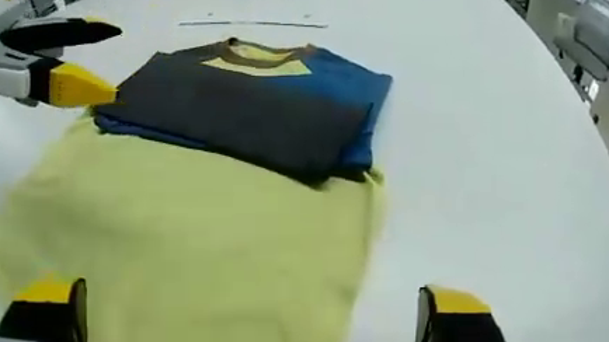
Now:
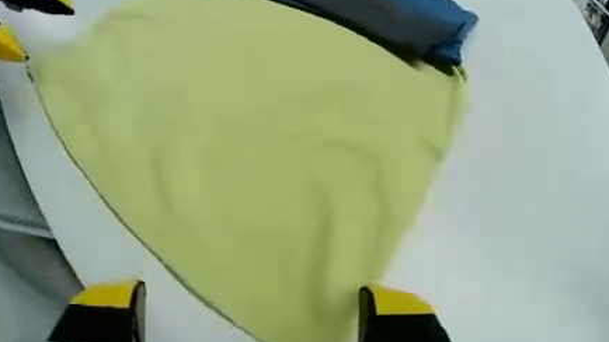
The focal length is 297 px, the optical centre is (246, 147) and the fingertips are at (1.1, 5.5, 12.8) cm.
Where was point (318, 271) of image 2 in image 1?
out of view
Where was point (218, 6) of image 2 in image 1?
[115, 164]
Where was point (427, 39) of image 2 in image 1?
[330, 148]
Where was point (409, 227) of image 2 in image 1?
out of view
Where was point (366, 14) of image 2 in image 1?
[263, 134]
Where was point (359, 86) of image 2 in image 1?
[258, 240]
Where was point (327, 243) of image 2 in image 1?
out of view
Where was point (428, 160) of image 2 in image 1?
[340, 307]
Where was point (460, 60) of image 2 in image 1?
[371, 161]
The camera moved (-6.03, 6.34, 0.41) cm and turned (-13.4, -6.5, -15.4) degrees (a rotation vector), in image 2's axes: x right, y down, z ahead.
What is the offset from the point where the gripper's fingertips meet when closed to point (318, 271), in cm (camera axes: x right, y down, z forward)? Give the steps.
In image 1: out of view, so can't triangulate
Depth ≈ 12.9 cm
Right of the camera ≈ 3.4 cm
Down from the camera ≈ 5.9 cm
From the fingertips = (right, down, depth) − fingertips = (3.4, 5.9, 12.9) − (1.1, 5.5, 12.8) = (2.3, 0.4, 0.1) cm
Between the fingers? maybe
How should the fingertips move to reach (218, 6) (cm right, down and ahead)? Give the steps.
In image 1: (115, 164)
Lens distortion: too large to triangulate
Depth ≈ 27.1 cm
Right of the camera ≈ -2.8 cm
Down from the camera ≈ -14.1 cm
From the fingertips = (right, down, depth) − fingertips = (-2.8, -14.1, 27.1) − (1.1, 5.5, 12.8) = (-3.9, -19.6, 14.3) cm
Between the fingers? no
